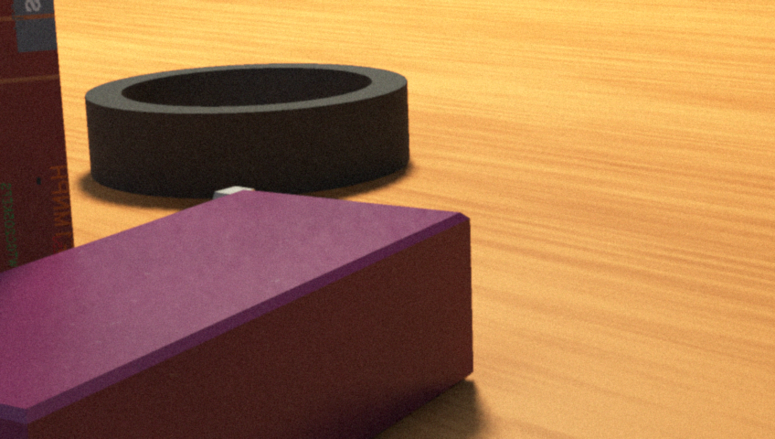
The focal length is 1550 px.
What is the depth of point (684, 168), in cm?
44.7
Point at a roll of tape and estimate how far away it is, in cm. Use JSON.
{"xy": [248, 134], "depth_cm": 42.5}
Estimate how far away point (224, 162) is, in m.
0.426
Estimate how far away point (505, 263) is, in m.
0.354
